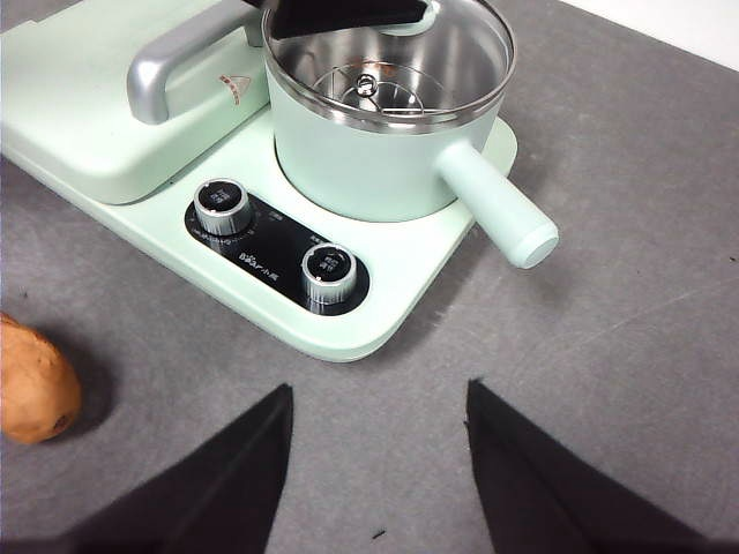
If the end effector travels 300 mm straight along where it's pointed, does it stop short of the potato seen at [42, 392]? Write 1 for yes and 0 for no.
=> 0
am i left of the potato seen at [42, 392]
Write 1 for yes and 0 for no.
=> 0
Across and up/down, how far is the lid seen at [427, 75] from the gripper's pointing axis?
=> Right 35 mm; up 70 mm.
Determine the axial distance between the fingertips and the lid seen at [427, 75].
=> About 293 mm.
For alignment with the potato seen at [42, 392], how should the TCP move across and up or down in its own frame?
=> Left 186 mm; down 92 mm.
